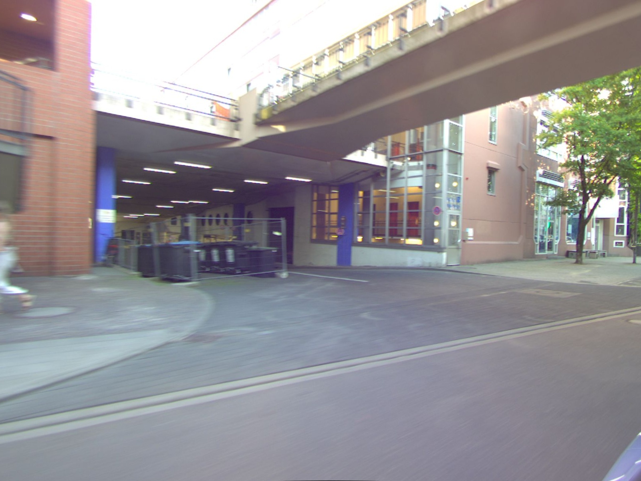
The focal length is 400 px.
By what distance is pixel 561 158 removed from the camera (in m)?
25.1

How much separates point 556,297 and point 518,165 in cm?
1417

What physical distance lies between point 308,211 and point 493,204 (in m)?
11.1

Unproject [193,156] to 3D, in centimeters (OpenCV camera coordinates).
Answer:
(-515, -327, 1631)

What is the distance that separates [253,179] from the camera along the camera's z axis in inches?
943

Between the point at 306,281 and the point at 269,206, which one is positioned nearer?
the point at 306,281

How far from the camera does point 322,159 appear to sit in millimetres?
17396

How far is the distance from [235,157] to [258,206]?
652 inches

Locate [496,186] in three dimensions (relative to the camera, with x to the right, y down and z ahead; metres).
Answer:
(9.15, -2.69, 20.34)

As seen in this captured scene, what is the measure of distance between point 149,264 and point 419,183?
43.5 feet

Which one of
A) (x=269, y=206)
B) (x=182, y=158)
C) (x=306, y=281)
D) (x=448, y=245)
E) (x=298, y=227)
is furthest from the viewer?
(x=269, y=206)

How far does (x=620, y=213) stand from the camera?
2861 centimetres

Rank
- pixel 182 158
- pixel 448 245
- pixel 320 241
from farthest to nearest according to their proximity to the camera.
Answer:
pixel 320 241, pixel 448 245, pixel 182 158

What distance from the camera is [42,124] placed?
1035cm

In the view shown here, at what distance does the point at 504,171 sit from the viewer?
20713mm

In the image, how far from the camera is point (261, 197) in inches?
1270

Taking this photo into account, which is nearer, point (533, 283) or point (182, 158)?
point (533, 283)

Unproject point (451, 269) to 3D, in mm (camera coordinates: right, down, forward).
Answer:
(5529, 1199, 16602)

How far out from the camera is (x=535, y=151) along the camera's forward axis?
22.7m

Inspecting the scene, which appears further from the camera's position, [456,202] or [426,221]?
[426,221]

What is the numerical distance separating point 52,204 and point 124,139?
439 centimetres

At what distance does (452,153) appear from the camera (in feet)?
69.0

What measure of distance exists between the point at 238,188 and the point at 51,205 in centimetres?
1761
